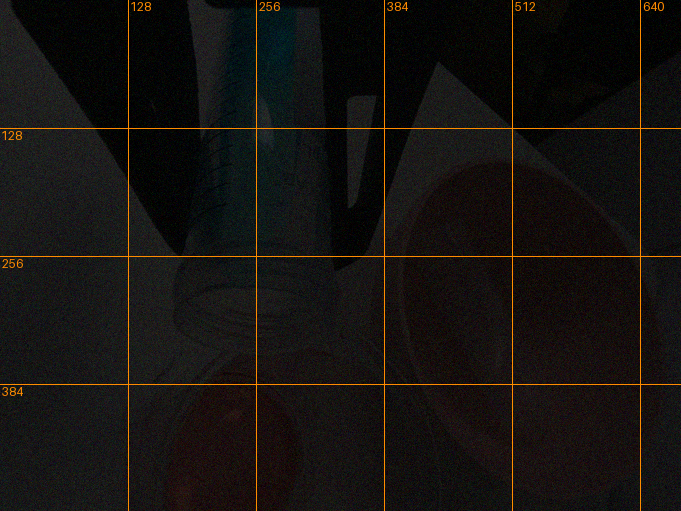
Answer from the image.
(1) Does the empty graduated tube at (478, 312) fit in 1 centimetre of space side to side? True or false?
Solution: False.
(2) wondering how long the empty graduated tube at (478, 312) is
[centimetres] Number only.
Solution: 11.7
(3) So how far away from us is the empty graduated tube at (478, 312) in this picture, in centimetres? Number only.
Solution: 25.3
